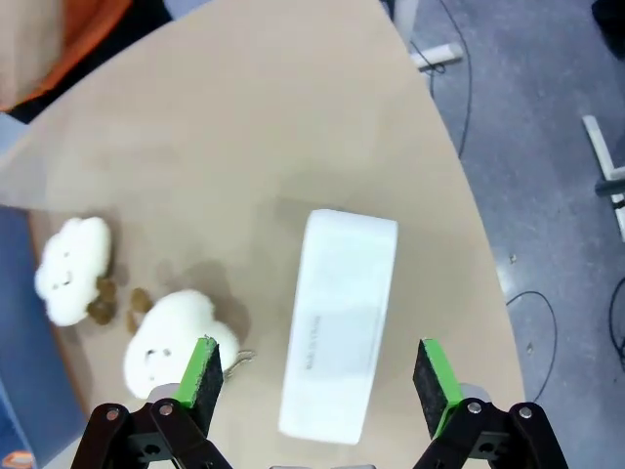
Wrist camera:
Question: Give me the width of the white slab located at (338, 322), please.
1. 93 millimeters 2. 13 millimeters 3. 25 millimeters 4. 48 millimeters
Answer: 4.

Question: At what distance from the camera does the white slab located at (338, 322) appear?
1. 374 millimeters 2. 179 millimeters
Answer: 2.

